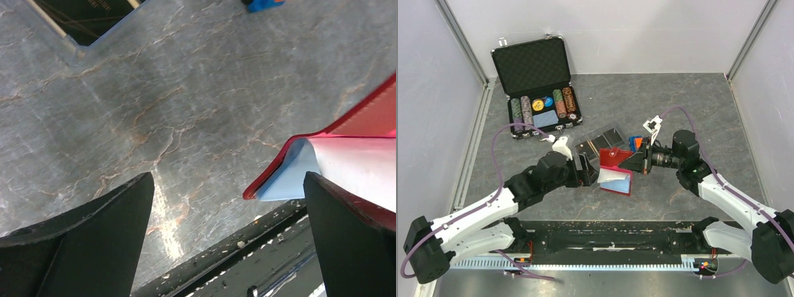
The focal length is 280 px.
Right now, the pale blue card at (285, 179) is 1.5 inches from the gripper tips.
